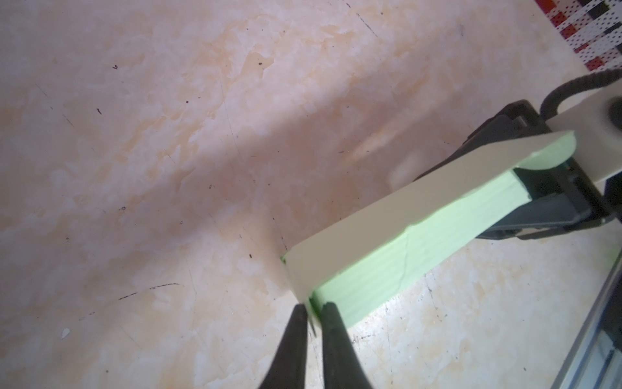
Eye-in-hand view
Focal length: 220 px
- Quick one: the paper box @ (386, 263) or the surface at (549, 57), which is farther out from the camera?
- the surface at (549, 57)
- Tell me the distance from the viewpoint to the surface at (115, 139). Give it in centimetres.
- about 21.4 centimetres
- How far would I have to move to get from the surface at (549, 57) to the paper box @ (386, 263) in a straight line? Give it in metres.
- about 0.525 metres
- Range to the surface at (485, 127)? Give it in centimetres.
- about 17.1 centimetres
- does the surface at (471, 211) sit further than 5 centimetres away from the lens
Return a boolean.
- true
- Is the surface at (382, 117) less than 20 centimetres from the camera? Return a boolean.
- false
